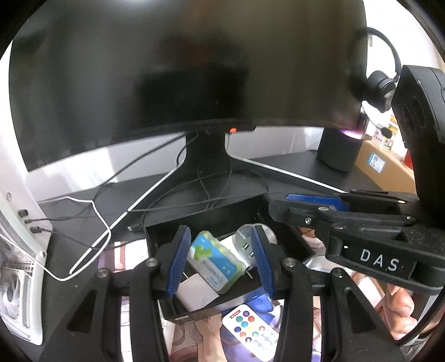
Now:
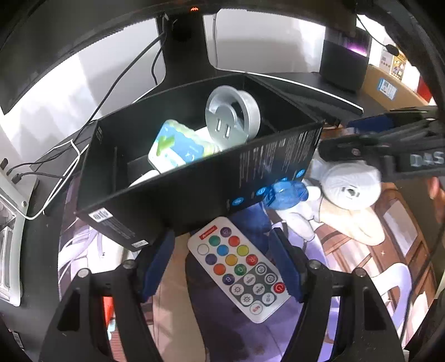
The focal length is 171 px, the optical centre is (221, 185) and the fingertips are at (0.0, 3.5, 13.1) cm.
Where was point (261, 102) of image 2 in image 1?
[276, 227]
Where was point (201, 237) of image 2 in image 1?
[231, 317]
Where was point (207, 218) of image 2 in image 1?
[234, 306]
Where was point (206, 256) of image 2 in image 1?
[234, 327]
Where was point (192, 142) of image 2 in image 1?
[227, 260]
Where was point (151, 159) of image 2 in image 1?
[189, 260]
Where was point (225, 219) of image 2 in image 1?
[245, 306]
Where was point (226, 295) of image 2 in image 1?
[246, 348]
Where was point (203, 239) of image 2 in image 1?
[232, 318]
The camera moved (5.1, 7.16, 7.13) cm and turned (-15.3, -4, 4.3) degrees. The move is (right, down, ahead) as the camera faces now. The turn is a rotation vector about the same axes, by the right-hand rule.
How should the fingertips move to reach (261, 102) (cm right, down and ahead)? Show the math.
Same point in image 1: (276, 227)
Lens distortion: too large to triangulate
Depth ≈ 16.2 cm
Right of the camera ≈ 4.3 cm
Down from the camera ≈ -8.7 cm
From the fingertips = (right, down, depth) - fingertips = (4.3, -8.7, 16.2) - (0.0, 3.5, 13.1) = (4.3, -12.2, 3.1) cm
Between the fingers? no
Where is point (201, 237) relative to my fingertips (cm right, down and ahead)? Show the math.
Same point in image 1: (231, 317)
Lens distortion: too large to triangulate
Depth ≈ 13.0 cm
Right of the camera ≈ -1.6 cm
Down from the camera ≈ 4.1 cm
From the fingertips = (right, down, depth) - fingertips = (-1.6, 4.1, 13.0) - (0.0, 3.5, 13.1) = (-1.6, 0.6, -0.1) cm
Between the fingers? yes
